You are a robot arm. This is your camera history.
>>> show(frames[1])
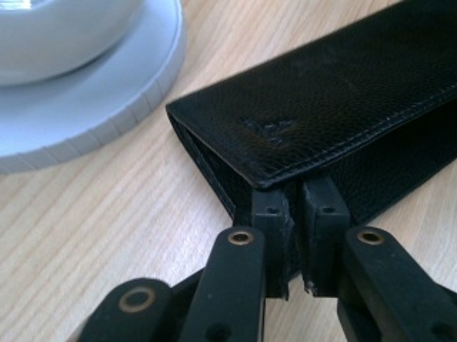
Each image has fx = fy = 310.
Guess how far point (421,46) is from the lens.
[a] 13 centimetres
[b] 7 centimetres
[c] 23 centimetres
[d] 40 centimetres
[a] 13 centimetres
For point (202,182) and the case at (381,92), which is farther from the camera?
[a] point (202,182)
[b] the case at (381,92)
[a] point (202,182)
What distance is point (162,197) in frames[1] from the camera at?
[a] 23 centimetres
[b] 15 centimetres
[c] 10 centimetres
[b] 15 centimetres
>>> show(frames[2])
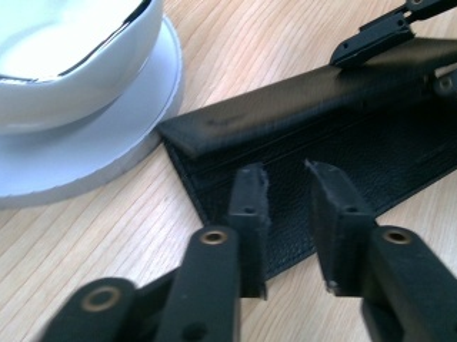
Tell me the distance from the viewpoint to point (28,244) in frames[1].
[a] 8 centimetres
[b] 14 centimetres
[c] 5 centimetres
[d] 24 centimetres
[b] 14 centimetres
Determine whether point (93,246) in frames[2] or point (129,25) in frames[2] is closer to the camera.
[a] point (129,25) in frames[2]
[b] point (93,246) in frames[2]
[a] point (129,25) in frames[2]
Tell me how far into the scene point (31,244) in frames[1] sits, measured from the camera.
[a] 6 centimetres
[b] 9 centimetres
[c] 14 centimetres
[c] 14 centimetres
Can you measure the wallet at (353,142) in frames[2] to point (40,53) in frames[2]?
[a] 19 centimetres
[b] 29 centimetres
[a] 19 centimetres
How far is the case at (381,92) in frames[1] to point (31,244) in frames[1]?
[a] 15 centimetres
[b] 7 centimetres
[a] 15 centimetres
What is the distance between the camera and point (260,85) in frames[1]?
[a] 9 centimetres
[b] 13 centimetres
[b] 13 centimetres
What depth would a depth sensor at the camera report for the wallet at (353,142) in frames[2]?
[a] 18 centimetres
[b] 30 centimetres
[a] 18 centimetres
